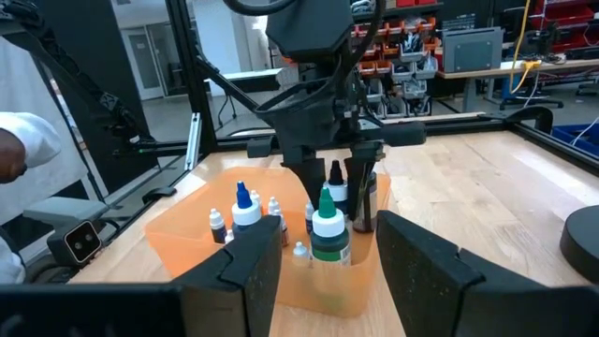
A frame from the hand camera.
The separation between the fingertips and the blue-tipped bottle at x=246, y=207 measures twenty centimetres.
